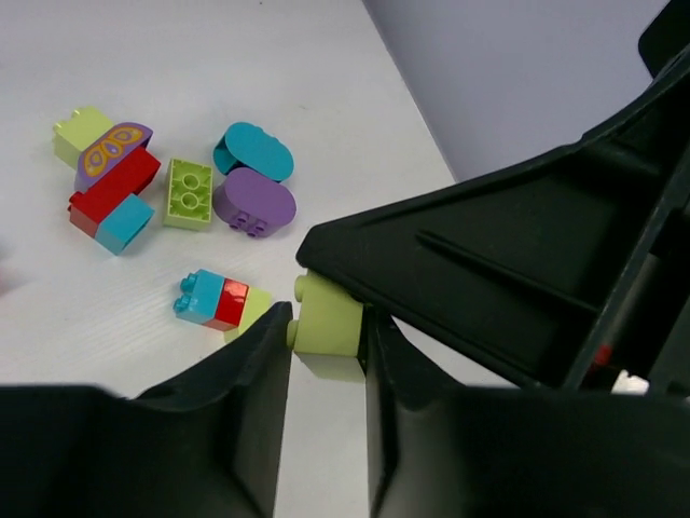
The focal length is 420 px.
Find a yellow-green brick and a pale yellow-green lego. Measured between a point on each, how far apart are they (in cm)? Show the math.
Yellow-green brick: pixel (190, 180), depth ≈ 32.2 cm
Pale yellow-green lego: pixel (76, 134), depth ≈ 26.9 cm
Offset across the image ≈ 5.9 cm
Depth offset = 32.2 − 26.9 = 5.3 cm
Distance = √(offset across the image² + depth offset²) = √(5.9² + 5.3²) = 7.9 cm
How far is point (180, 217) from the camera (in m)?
0.30
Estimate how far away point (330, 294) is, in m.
0.13
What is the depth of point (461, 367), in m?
0.47
